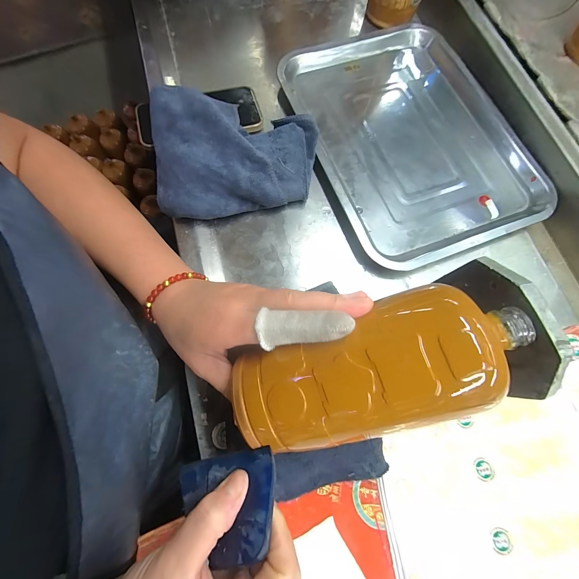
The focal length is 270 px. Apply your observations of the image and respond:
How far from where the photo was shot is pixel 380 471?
234 mm

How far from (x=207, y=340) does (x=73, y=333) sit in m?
0.077

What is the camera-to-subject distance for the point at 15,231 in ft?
0.480

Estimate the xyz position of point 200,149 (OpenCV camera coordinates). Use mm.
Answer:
(-100, -157, 302)

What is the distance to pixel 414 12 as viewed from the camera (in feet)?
1.367

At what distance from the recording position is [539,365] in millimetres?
167

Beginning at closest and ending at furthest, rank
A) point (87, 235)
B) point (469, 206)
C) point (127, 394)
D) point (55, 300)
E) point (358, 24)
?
point (55, 300)
point (127, 394)
point (87, 235)
point (469, 206)
point (358, 24)

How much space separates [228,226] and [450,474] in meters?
0.346

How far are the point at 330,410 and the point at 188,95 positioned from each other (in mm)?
375

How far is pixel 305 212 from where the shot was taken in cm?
33.4

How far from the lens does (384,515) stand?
0.240 m

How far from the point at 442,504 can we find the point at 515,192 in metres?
0.369

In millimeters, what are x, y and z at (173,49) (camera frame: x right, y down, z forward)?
(-180, -371, 416)

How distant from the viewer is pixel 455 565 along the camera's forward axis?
230 mm

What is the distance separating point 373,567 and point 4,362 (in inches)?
12.06

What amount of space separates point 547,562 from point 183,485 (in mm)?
307

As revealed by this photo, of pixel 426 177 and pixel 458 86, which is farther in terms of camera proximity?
pixel 458 86

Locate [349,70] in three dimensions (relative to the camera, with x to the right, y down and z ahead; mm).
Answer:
(91, -332, 406)

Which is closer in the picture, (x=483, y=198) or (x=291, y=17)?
(x=483, y=198)

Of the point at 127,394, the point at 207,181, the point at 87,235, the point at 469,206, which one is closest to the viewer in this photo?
the point at 127,394

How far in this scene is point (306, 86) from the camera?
38.3 cm

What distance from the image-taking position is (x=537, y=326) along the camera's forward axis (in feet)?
0.537
